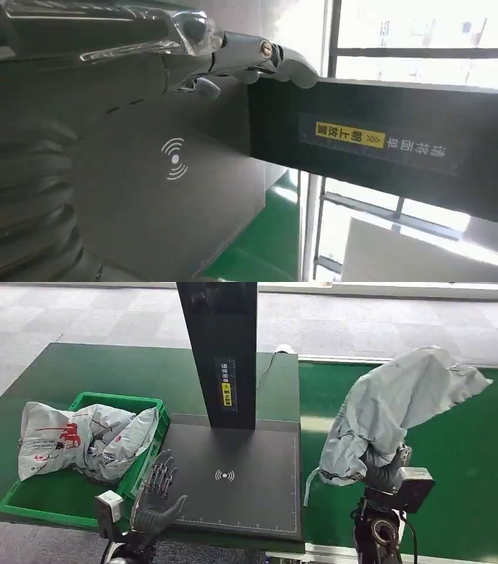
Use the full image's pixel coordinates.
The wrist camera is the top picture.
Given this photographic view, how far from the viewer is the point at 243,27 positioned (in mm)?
324

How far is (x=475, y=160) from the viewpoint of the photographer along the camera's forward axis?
23.9 centimetres

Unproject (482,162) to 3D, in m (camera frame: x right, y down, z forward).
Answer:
(0.218, 0.019, 0.236)

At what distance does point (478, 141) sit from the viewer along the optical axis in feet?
0.77

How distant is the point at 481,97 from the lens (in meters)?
0.22

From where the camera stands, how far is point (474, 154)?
0.783 ft

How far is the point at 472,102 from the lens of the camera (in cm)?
22.9

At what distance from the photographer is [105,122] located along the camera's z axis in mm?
210

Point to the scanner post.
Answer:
[376, 142]

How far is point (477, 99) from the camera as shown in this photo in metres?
0.23
